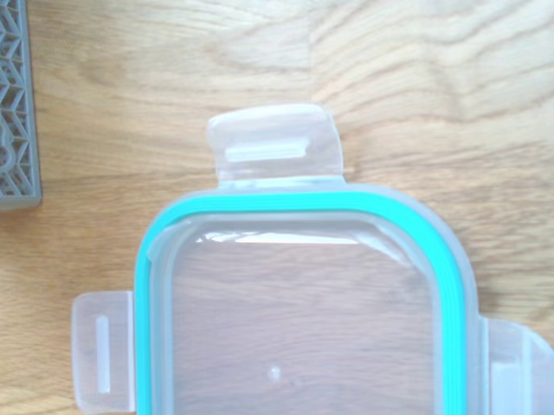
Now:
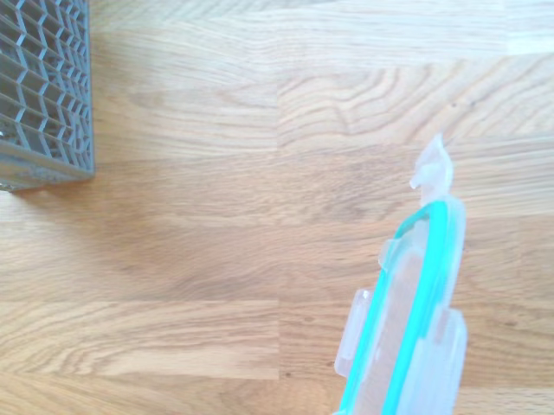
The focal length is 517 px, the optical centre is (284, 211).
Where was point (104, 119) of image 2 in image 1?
[49, 108]
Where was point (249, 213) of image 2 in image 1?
[264, 279]
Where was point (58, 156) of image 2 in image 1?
out of view
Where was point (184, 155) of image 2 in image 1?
[159, 167]
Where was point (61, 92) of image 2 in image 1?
out of view
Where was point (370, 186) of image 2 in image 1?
[510, 240]
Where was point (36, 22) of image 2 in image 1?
out of view
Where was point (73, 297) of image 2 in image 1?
[28, 386]
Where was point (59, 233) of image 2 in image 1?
[7, 286]
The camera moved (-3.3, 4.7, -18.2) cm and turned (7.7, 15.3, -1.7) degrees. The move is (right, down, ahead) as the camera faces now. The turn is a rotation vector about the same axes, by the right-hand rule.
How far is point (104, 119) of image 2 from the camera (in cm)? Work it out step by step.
Match in image 1: (49, 108)
Lens distortion: small
With the camera's turn undone = (49, 108) rotated by (-7.7, -15.3, 1.7) degrees = (-135, 157)
Disparity in x = -135 - 104 = -239 px
Pixels from centre = -135 - 284 = -419 px
Depth = (focal length × move right - pixels from centre × move ahead) / disparity = (517 × (-3.3) - (-419) × (-18.2)) / (-239) = (-1706.1 - 7625.8) / (-239) = -9331.9 / (-239) = 39.0 cm
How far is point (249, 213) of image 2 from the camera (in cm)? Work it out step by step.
Match in image 1: (264, 279)
Lens distortion: small
With the camera's turn undone = (264, 279) rotated by (-7.7, -15.3, 1.7) degrees = (115, 354)
Disparity in y = 354 - 213 = 141 px
Pixels from centre = 354 - 211 = 143 px
Depth = (focal length × move down - pixels from centre × move ahead) / disparity = (517 × 4.7 - 143 × (-18.2)) / 141 = (2429.9 - (-2602.6)) / 141 = 5032.5 / 141 = 35.7 cm
